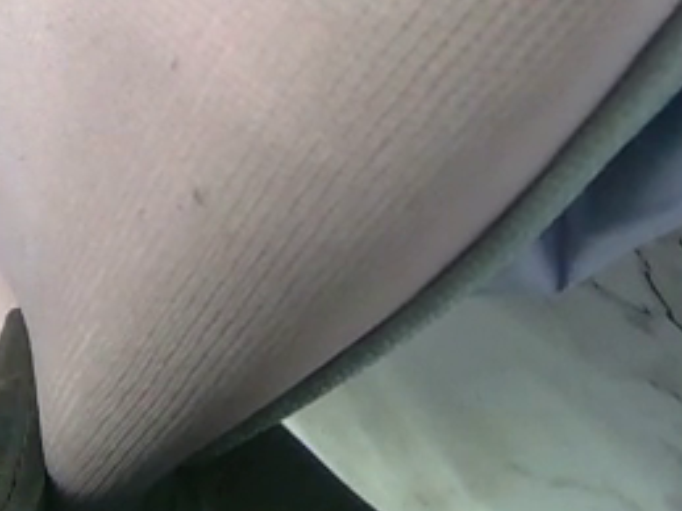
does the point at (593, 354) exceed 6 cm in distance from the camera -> Yep
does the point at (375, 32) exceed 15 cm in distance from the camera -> Nope
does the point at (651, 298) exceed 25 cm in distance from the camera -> Nope
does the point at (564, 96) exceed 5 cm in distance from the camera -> Yep
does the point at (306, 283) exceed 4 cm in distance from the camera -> Yep
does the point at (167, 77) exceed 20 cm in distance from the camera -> Nope
